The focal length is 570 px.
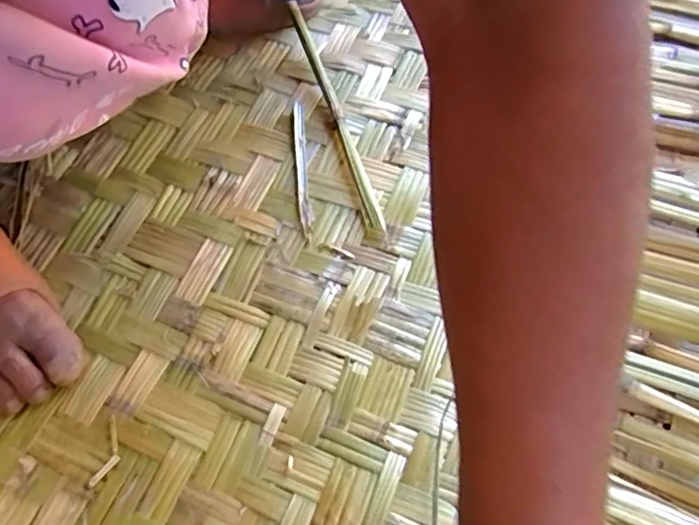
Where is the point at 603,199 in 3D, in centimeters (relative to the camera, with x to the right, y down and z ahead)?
(7.5, -1.9, 17.5)

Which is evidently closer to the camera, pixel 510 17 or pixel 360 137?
pixel 510 17

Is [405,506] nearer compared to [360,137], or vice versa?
[405,506]

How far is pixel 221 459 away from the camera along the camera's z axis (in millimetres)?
336

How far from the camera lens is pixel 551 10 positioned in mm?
166

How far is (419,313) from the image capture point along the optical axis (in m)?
0.385

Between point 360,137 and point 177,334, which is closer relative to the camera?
point 177,334

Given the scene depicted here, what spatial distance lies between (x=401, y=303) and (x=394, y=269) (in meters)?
0.028

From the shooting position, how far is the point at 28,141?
239 millimetres

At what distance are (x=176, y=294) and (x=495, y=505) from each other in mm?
278

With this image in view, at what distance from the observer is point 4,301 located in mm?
353

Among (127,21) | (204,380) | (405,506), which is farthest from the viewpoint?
(204,380)

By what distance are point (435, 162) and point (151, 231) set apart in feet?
0.896

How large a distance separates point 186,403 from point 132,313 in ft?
0.269

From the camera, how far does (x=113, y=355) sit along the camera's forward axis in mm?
377

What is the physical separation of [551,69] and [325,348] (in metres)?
0.245

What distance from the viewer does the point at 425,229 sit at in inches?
16.55

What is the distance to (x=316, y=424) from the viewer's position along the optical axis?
0.346 meters

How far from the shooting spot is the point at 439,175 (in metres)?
0.218

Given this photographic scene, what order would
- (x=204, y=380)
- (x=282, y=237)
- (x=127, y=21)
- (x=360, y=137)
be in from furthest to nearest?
(x=360, y=137) → (x=282, y=237) → (x=204, y=380) → (x=127, y=21)

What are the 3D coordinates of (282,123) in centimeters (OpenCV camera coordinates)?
(-5.7, -11.6, 47.7)

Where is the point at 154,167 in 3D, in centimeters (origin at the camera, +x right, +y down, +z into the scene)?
(-15.7, -7.7, 45.2)

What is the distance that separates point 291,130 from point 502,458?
1.147 ft
